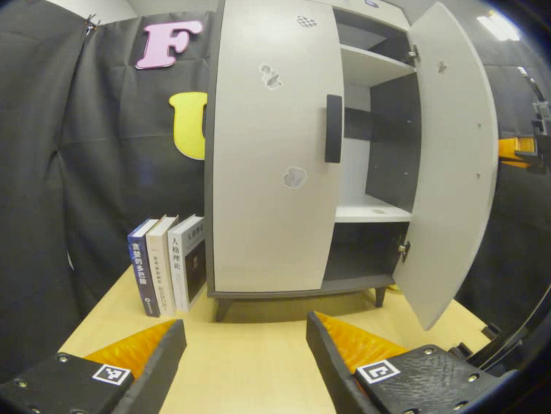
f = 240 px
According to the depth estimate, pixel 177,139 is 0.836 m from the camera.
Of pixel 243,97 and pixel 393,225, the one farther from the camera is pixel 393,225.
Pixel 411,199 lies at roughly 0.589 m from the camera.
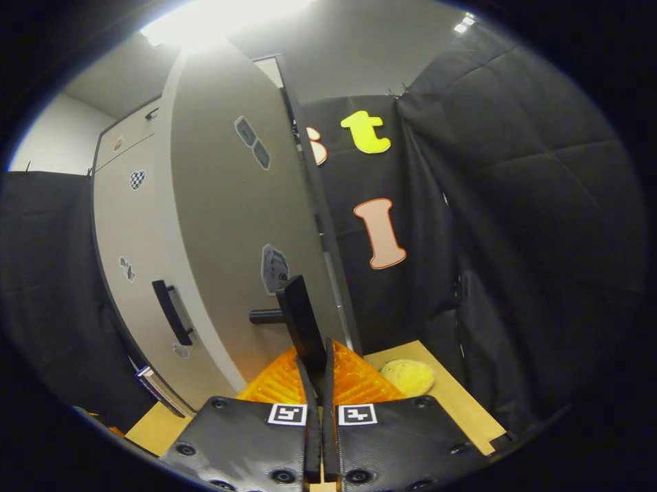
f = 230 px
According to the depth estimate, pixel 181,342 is 0.312 m from the camera.
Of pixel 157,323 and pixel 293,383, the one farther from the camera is pixel 157,323.
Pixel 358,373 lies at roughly 0.097 m from the camera.
